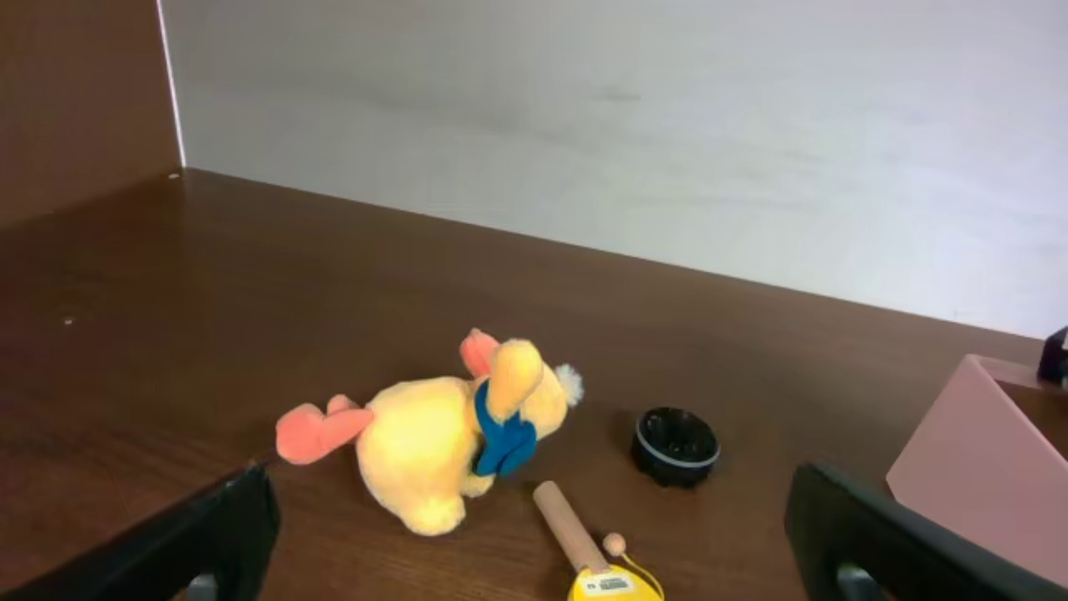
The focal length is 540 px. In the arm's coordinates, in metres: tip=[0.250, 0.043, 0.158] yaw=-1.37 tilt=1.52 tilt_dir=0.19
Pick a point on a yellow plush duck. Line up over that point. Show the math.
Yellow plush duck: pixel (446, 433)
Spot straight below the gripper: below the image
Gap right in the image ≈ -0.027 m
Gap up in the image ≈ 0.133 m
Image right, in the arm's axes = (cos(yaw), sin(yaw)) = (cos(-1.37), sin(-1.37)) = (0.199, -0.980)
Image up, in the arm's axes = (-sin(yaw), cos(yaw)) = (0.980, 0.199)
Move = gap right × image right + gap up × image up = -0.027 × (0.199, -0.980) + 0.133 × (0.980, 0.199) = (0.125, 0.053) m
Goal = tip + move = (0.250, 0.043) + (0.125, 0.053) = (0.375, 0.096) m
Distance to move = √(0.125² + 0.053²) = 0.136 m
Lined up already (within 0.02 m)? 0.136 ≥ 0.02, so no
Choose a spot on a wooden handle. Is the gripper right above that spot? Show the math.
Wooden handle: pixel (573, 536)
Spot straight below the gripper: below the image
Gap right in the image ≈ 0.043 m
Gap up in the image ≈ 0.115 m
Image right, in the arm's axes = (cos(yaw), sin(yaw)) = (cos(-1.37), sin(-1.37)) = (0.199, -0.980)
Image up, in the arm's axes = (-sin(yaw), cos(yaw)) = (0.980, 0.199)
Move = gap right × image right + gap up × image up = 0.043 × (0.199, -0.980) + 0.115 × (0.980, 0.199) = (0.121, -0.019) m
Goal = tip + move = (0.250, 0.043) + (0.121, -0.019) = (0.371, 0.024) m
Distance to move = √(0.121² + (-0.019)²) = 0.122 m
Lined up (within 0.02 m)? 0.122 ≥ 0.02, so no
